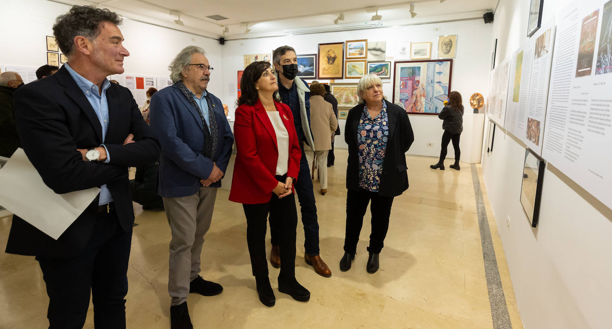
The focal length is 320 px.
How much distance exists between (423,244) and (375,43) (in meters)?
6.88

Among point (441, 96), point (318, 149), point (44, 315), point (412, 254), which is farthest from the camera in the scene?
point (441, 96)

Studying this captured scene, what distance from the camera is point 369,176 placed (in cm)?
270

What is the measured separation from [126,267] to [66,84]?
0.93m

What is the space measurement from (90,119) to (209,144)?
878 mm

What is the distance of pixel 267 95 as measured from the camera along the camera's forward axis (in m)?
2.28

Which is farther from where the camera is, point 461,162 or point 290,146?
point 461,162

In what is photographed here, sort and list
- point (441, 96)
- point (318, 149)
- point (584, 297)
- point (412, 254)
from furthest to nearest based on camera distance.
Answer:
point (441, 96) > point (318, 149) > point (412, 254) > point (584, 297)

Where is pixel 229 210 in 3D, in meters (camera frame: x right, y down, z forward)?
(-1.07, 0.64, 4.52)

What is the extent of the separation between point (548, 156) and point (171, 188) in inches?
92.0

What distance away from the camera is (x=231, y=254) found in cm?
325

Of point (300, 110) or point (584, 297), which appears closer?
point (584, 297)

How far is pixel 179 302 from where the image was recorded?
221 cm

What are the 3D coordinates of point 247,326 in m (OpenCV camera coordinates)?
(-0.40, 1.11, 2.22)

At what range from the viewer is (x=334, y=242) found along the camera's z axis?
140 inches

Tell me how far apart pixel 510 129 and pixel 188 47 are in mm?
3232

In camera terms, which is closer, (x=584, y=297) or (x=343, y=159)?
(x=584, y=297)

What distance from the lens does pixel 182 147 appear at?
201 centimetres

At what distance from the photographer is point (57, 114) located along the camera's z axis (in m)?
1.23

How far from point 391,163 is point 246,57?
31.9 feet

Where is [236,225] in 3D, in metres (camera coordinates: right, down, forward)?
(-0.86, 0.75, 4.00)

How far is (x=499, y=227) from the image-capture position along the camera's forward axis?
148 inches

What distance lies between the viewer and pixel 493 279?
2833mm
